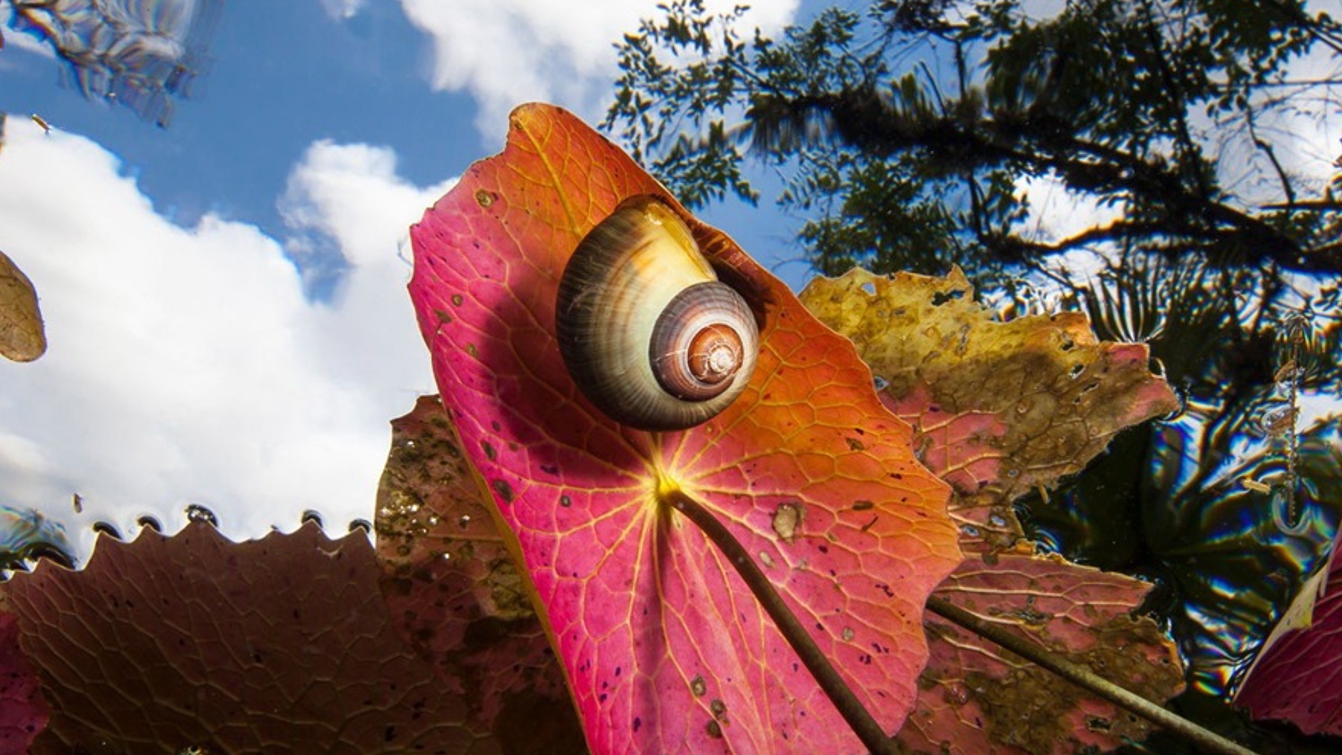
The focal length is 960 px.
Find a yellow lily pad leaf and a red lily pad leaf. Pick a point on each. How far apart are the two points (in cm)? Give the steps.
Yellow lily pad leaf: at (988, 383), depth ≈ 27.2 cm
Red lily pad leaf: at (616, 523), depth ≈ 21.6 cm
Difference in the image plane ≈ 10.6 cm
Depth difference = 27.2 - 21.6 = 5.6 cm
Distance = sqrt(difference in the image plane^2 + depth difference^2) = sqrt(10.6^2 + 5.6^2) = 12.0 cm
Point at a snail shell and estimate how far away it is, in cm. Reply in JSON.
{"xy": [651, 322], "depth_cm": 18.8}
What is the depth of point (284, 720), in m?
0.24
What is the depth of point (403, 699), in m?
0.24
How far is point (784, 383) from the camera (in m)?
0.21
